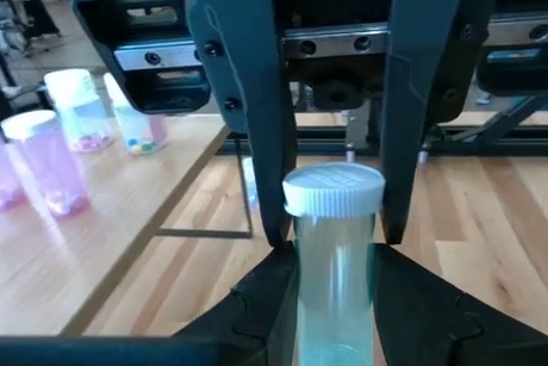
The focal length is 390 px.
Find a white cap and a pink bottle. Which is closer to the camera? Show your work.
White cap: pixel (332, 190), depth ≈ 9.2 cm
Pink bottle: pixel (33, 126), depth ≈ 21.0 cm
Comparison: 9.2 < 21.0
Answer: white cap
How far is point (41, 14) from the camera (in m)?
4.258
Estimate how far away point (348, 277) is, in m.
0.098
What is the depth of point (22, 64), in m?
3.751
